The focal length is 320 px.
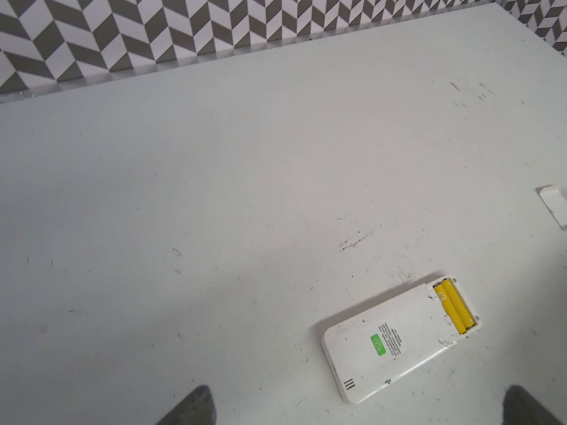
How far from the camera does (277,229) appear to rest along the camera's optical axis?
306mm

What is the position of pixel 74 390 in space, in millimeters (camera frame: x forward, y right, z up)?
(238, -131, -109)

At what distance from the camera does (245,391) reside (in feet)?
0.771

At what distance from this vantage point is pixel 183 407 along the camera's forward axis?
84 millimetres

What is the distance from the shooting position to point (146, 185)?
32.9 centimetres

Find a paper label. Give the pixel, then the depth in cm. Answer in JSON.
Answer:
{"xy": [383, 343], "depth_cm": 23.6}

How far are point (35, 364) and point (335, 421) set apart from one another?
203 mm

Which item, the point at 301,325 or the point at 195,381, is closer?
the point at 195,381

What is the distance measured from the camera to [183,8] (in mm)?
412

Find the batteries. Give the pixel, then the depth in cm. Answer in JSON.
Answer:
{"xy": [454, 307], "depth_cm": 25.3}

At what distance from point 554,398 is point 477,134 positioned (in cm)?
30.3

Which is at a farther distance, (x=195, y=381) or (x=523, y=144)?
(x=523, y=144)

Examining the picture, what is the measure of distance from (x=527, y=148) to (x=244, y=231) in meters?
0.390

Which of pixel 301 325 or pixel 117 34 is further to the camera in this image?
pixel 117 34

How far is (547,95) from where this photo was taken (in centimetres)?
44.8

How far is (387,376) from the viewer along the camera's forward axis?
8.82 inches

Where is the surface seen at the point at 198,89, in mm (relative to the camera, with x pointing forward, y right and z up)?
(396, -91, 130)

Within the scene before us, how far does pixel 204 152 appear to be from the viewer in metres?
0.353

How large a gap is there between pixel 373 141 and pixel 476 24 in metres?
0.393
